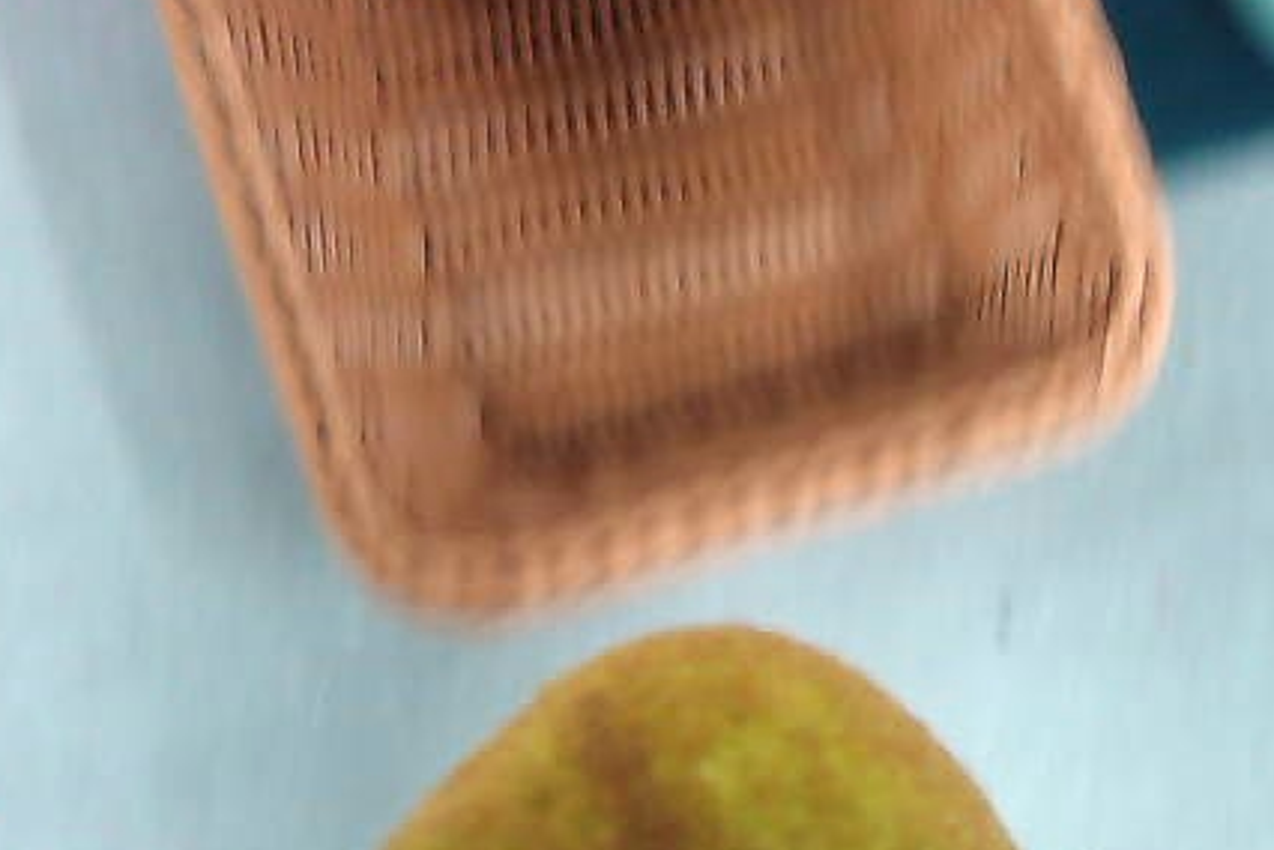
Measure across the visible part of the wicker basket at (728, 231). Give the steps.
True size ≈ 19.7 cm
Edge pixels: (241, 262), (1095, 8)
Size in the image = √((1095 − 241)² + (262 − 8)²) = 891 px
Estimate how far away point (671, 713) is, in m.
0.095
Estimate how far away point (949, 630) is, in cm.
36.1
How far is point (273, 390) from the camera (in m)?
0.357
